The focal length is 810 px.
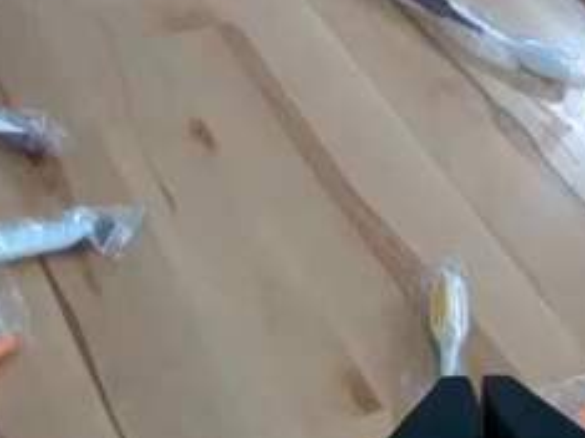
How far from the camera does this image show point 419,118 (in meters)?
0.398

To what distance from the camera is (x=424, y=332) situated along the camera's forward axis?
317 millimetres

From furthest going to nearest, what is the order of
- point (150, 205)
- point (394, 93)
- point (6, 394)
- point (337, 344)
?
point (394, 93), point (150, 205), point (337, 344), point (6, 394)

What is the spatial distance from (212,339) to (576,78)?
0.250m

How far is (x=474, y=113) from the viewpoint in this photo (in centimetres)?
40.4

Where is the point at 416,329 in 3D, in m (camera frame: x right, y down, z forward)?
(0.050, 0.044, 0.317)

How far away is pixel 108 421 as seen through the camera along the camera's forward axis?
0.283 metres

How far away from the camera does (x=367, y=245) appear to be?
1.128 feet

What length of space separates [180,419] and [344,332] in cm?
7.0

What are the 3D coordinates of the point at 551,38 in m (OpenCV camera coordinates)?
(0.147, -0.103, 0.452)

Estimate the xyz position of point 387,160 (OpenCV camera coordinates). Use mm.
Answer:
(45, -27, 377)

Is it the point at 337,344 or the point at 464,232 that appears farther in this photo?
the point at 464,232

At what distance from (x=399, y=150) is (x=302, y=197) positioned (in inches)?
2.22

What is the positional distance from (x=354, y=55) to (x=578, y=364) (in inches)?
7.80

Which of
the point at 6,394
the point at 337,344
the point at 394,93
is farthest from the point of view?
the point at 394,93

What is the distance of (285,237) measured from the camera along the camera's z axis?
13.47 inches

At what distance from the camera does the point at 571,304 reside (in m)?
0.332

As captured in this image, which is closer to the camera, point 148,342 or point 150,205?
point 148,342

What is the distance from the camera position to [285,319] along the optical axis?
12.44 inches

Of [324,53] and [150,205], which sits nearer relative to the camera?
[150,205]

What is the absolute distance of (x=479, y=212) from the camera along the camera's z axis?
0.362 m

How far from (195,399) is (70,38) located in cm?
20.1

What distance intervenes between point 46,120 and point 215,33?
3.92 inches
